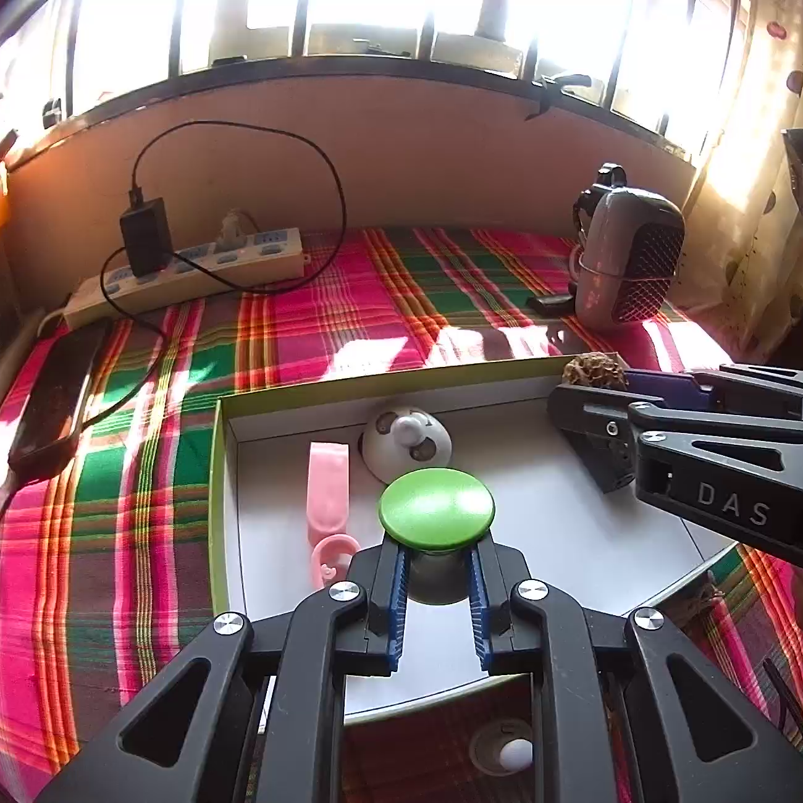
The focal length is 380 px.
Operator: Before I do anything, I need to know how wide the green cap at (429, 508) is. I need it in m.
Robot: about 0.033 meters
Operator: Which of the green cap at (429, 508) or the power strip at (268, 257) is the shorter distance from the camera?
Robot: the green cap
